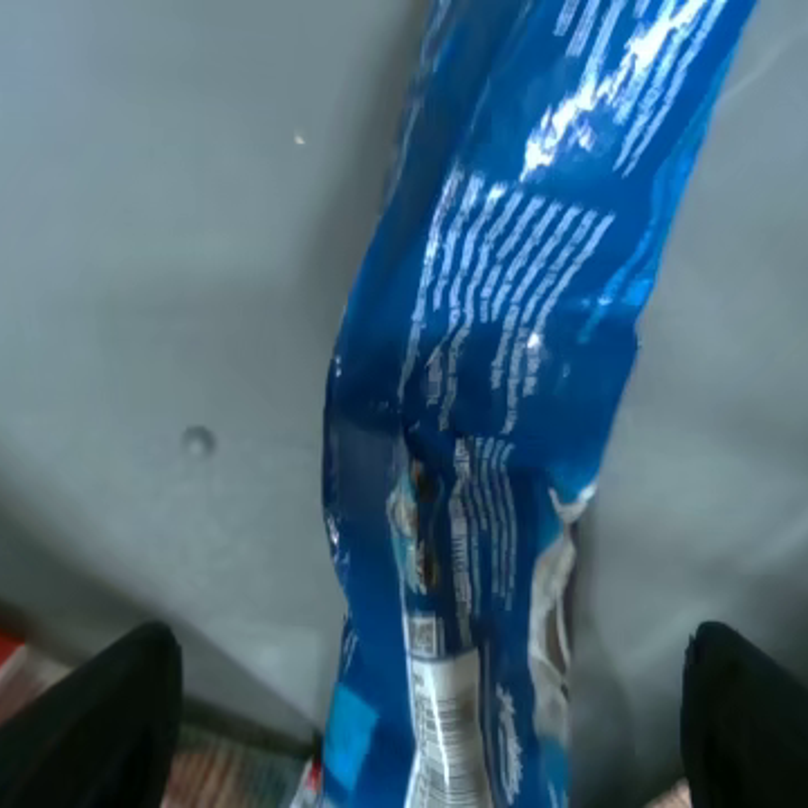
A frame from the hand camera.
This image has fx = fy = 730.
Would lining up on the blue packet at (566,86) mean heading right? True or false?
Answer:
True
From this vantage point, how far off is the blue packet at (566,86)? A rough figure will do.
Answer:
4 inches
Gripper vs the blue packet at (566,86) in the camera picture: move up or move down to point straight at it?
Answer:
Up
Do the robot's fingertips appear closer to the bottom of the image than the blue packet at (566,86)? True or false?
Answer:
True
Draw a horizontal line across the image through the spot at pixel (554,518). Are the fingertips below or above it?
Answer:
Below
